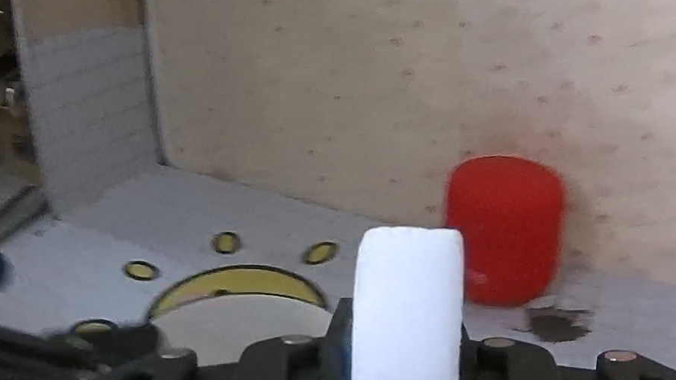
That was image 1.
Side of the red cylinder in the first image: right.
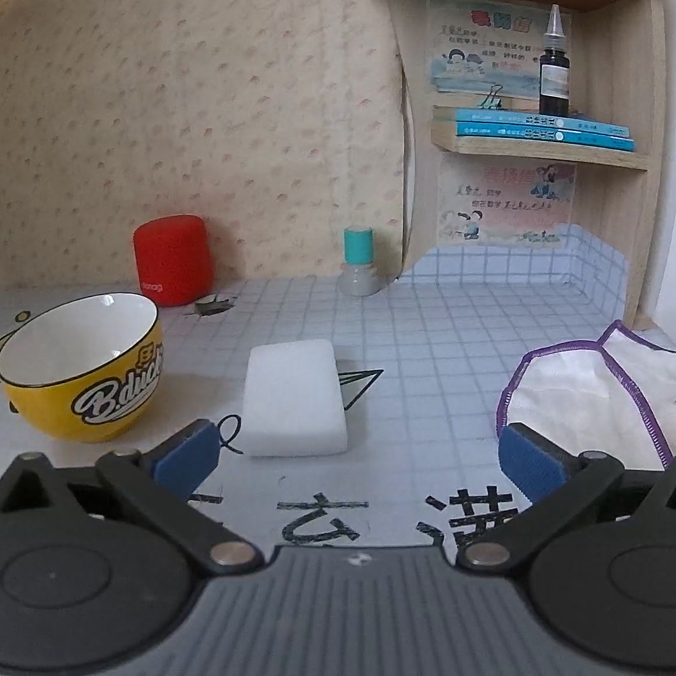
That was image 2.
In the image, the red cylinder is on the left.
